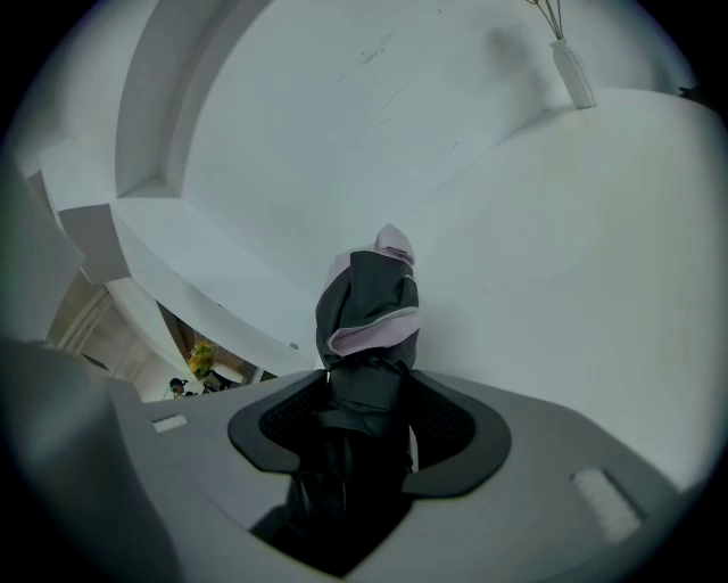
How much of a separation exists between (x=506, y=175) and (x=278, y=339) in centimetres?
59.0

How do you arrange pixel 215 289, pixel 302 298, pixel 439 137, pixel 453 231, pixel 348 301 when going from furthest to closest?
pixel 302 298 → pixel 215 289 → pixel 439 137 → pixel 453 231 → pixel 348 301

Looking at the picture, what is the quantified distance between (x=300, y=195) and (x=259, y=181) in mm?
110

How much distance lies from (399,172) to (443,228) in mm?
165

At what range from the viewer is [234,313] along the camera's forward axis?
378 millimetres

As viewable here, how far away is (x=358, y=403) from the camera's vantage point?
9.1 cm

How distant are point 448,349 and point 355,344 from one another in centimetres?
8.0

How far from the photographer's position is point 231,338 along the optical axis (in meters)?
0.498

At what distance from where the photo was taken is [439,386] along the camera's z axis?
0.082 meters

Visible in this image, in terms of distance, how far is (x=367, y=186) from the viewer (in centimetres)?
32.2

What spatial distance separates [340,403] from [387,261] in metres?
0.097

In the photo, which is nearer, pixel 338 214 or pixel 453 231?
pixel 453 231

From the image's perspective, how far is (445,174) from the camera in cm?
28.5

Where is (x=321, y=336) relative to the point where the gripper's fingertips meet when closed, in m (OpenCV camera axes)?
(-0.022, -0.022, 0.003)

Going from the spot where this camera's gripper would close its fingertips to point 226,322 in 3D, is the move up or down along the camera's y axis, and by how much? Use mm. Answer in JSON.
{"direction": "down", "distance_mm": 46}

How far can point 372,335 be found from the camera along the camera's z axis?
0.336 feet

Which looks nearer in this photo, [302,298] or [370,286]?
[370,286]

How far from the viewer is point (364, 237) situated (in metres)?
0.403

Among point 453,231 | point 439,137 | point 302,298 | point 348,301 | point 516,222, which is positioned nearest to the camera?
point 348,301

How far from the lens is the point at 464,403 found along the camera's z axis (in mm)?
65

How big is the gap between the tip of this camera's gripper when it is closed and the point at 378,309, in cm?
4.3

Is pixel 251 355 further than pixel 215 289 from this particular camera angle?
Yes

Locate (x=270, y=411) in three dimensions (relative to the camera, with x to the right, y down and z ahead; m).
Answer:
(-0.043, 0.055, 0.061)

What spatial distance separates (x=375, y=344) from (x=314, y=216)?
36.8cm

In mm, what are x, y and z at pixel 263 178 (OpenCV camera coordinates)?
(-234, -255, 320)

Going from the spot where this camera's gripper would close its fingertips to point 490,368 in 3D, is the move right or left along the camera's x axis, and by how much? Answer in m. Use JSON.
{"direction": "right", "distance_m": 0.092}

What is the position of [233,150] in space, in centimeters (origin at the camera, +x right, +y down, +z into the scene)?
(-30.3, -31.8, 27.2)
